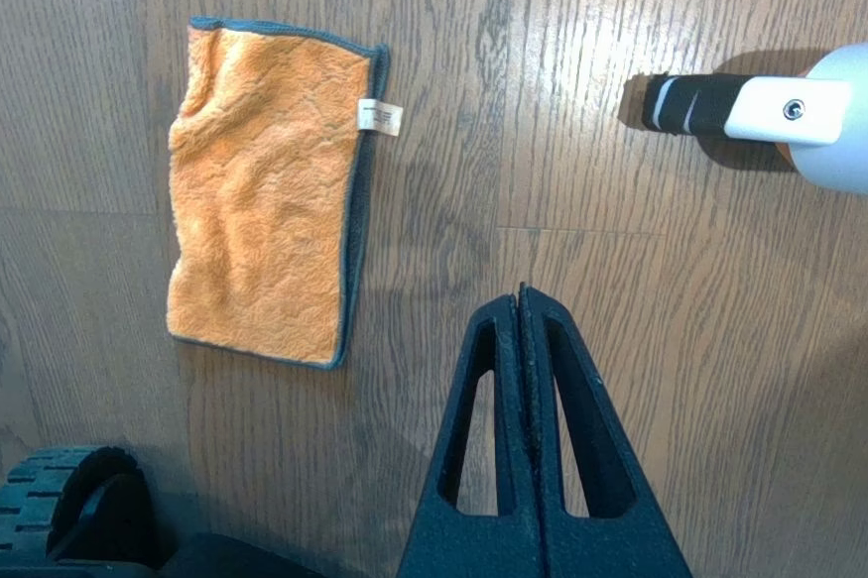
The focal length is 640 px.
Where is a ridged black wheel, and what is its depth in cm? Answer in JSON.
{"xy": [56, 478], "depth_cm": 45.9}
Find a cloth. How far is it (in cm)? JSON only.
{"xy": [268, 144], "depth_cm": 44.3}
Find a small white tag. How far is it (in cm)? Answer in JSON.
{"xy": [378, 114], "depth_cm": 43.3}
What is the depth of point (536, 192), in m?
0.457
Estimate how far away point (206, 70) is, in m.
0.427
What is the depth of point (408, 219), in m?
0.467
